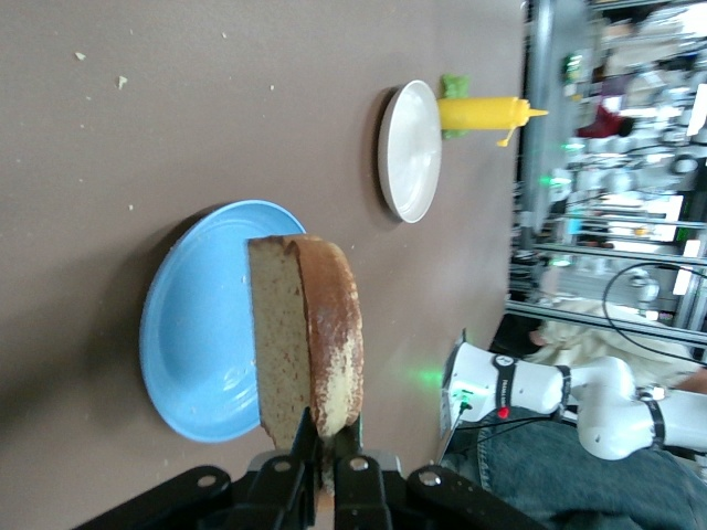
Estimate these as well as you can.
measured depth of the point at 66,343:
0.253 metres
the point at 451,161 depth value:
0.840 metres
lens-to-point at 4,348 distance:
0.228 metres
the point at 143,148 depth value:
0.282 metres
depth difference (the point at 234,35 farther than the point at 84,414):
0.068 metres
